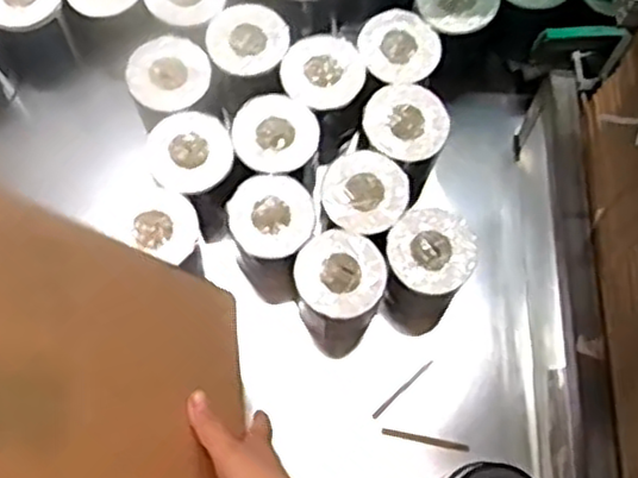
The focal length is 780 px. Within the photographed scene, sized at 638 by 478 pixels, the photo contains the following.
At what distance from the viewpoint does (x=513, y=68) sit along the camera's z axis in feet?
3.165

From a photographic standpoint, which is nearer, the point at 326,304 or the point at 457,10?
the point at 326,304

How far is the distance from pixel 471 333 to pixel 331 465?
0.222 metres

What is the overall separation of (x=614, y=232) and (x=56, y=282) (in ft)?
1.622

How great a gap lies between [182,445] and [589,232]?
0.433m

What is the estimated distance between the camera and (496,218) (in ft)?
3.118

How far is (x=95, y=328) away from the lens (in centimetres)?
53.0

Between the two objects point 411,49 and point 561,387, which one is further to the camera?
point 411,49

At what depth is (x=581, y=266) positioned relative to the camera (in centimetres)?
74.9

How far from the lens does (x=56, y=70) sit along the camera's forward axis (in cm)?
99.0

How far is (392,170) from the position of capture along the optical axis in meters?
0.830

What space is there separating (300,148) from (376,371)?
0.871ft

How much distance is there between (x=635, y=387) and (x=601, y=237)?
0.142m

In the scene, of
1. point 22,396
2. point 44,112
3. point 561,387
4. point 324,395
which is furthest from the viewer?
point 44,112

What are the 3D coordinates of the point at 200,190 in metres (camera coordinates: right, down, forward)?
(-0.125, -0.051, 0.822)

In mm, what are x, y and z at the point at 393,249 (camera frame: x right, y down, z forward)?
(77, 10, 804)

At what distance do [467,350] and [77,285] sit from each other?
0.510 meters

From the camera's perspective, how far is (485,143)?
0.978m

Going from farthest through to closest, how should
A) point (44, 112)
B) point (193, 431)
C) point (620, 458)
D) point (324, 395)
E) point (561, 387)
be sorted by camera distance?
point (44, 112)
point (324, 395)
point (561, 387)
point (620, 458)
point (193, 431)

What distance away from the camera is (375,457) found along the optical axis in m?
0.847

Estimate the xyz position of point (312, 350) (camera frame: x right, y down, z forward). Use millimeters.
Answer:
(-7, 126, 884)

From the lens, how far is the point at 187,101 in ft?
2.808

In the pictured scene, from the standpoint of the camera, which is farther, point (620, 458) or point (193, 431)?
point (620, 458)
